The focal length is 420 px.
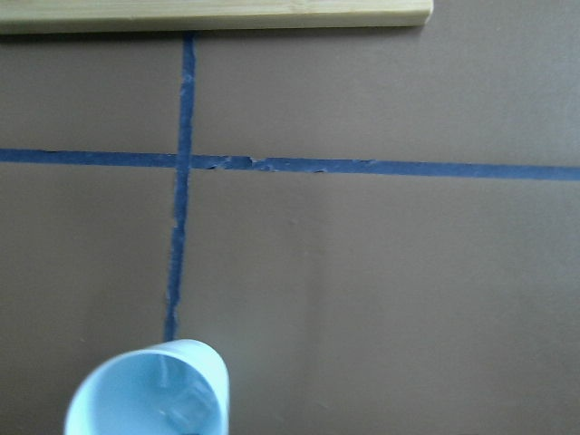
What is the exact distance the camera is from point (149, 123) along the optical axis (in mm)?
302

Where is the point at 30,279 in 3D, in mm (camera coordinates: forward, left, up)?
(291, 181, -44)

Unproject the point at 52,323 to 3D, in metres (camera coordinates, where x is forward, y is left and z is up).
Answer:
(0.288, 0.165, -0.074)

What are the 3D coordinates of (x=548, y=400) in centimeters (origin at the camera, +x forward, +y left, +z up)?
(28.7, -17.7, -12.7)

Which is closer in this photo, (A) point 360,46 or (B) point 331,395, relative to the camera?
(B) point 331,395

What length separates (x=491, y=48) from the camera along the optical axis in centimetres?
31.0

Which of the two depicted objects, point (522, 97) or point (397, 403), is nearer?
point (397, 403)

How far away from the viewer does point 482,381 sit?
28.8cm

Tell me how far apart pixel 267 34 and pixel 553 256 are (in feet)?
0.854

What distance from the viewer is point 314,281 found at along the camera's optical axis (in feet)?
0.960

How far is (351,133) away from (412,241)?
0.089m

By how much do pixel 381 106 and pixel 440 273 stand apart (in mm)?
127

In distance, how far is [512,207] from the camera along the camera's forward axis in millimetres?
299

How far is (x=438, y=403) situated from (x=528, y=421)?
0.209 ft

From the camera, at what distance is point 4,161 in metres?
0.298

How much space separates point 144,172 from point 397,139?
183 mm

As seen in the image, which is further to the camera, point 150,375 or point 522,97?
point 522,97

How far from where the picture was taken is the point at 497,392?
287 millimetres

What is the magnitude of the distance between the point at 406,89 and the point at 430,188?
0.245ft

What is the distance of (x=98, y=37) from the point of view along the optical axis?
307 millimetres

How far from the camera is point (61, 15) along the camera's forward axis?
29.3cm
